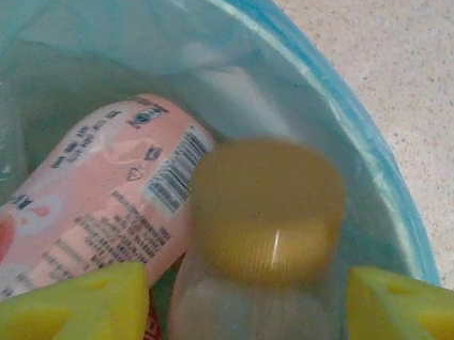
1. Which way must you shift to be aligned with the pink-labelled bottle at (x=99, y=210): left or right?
Left
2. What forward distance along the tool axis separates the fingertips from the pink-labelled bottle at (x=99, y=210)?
4.4 centimetres
